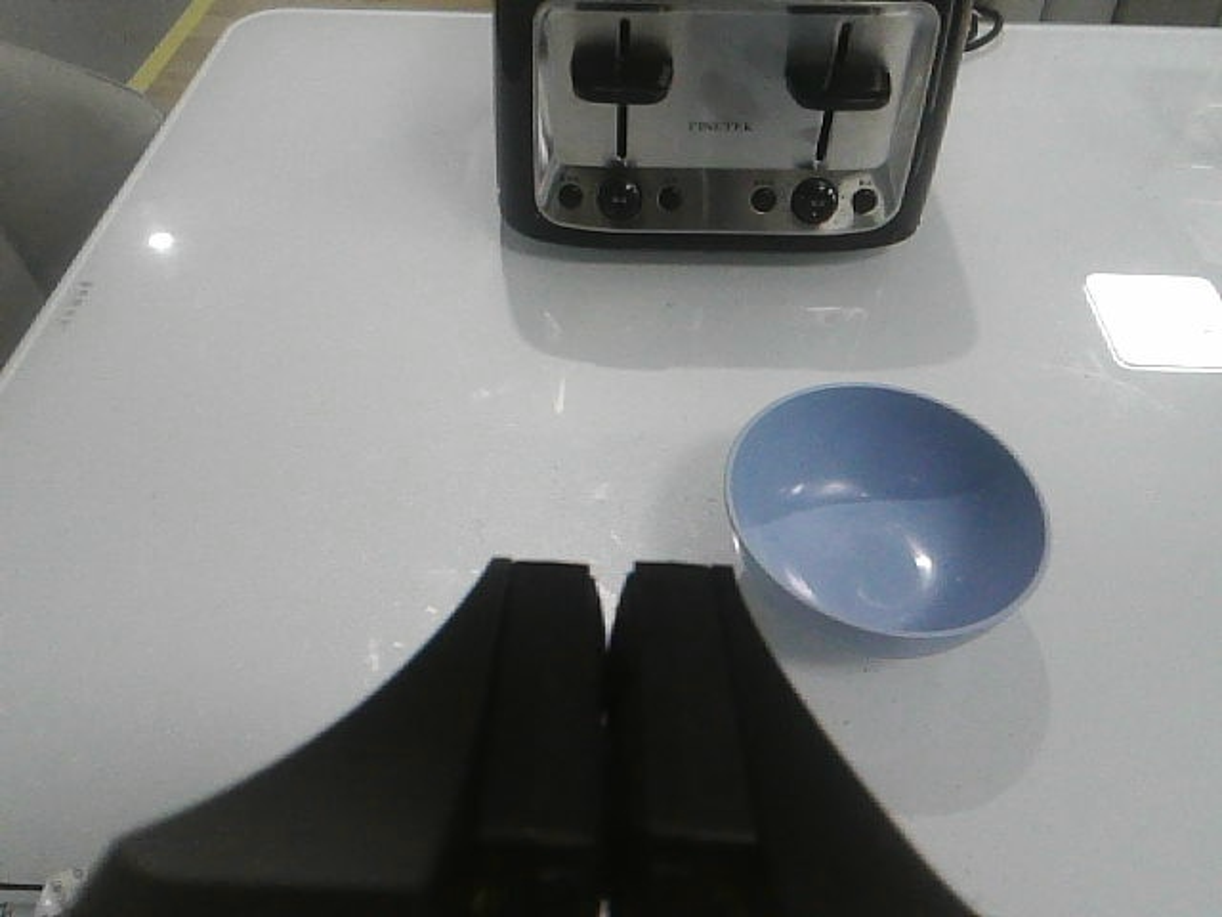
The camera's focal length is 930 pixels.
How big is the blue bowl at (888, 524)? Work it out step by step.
Physical span ≈ 13.2 cm
Edges: (730, 453), (1031, 584)
Apparent span = √((1031 - 730)² + (584 - 453)²) = 328 px
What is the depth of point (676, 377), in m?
0.522
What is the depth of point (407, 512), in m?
0.457
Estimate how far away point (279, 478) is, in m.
0.472
